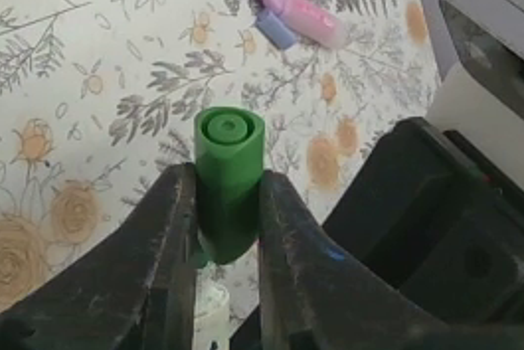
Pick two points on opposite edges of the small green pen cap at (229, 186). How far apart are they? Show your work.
Real size ≈ 3.0 cm
Opposite edges: (229, 107), (229, 262)
Size in pixels = 262 - 107 = 155 px
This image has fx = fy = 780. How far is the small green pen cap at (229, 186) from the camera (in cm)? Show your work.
Depth = focal length × real size / size in pixels = 780 × 3.0 / 155 = 15.1 cm
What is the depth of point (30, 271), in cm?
33.5
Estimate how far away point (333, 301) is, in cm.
8.4
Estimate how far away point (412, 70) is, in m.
0.671
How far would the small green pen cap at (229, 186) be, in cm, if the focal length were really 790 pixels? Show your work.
Depth = focal length × real size / size in pixels = 790 × 3.0 / 155 = 15.3 cm
